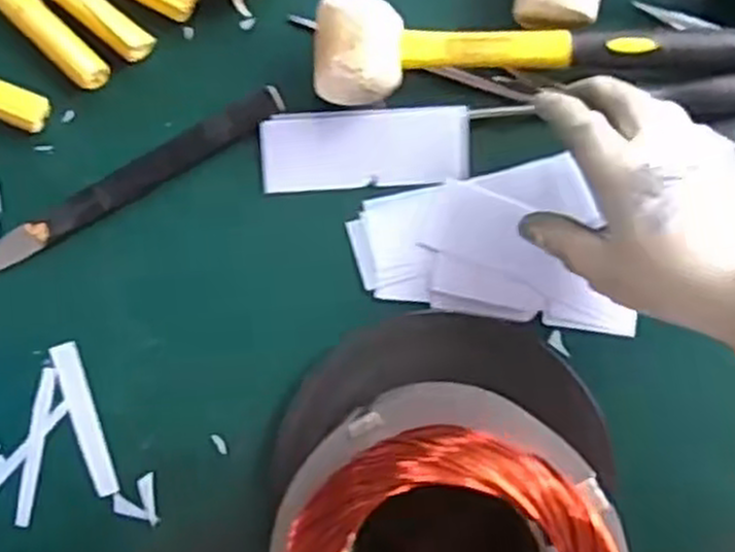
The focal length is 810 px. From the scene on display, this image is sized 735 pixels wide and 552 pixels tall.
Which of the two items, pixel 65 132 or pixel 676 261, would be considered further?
pixel 65 132

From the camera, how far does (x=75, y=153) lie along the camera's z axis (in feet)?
1.745

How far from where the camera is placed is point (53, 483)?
51.5 cm

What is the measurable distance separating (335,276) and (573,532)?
0.764 ft

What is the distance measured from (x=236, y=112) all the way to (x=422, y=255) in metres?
0.148

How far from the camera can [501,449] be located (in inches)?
13.26

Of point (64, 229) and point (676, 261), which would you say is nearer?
point (676, 261)

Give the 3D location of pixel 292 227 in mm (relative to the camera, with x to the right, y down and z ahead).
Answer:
(-48, -32, 512)

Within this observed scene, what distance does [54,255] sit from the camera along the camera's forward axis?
518mm

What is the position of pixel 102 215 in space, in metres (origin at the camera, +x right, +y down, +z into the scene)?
(-0.170, -0.039, 0.510)

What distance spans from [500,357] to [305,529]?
0.668ft

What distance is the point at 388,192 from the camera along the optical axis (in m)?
0.510

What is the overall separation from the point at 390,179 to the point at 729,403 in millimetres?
242

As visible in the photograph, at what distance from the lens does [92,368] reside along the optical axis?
51.6cm

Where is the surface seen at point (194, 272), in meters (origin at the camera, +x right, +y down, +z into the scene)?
(-0.111, -0.003, 0.513)

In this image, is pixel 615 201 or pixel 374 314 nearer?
pixel 615 201

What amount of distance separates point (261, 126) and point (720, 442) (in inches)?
13.25

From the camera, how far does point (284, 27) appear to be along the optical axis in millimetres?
518

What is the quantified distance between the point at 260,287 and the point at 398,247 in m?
0.091

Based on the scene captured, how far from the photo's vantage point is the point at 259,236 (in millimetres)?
514

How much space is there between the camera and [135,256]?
51.2cm
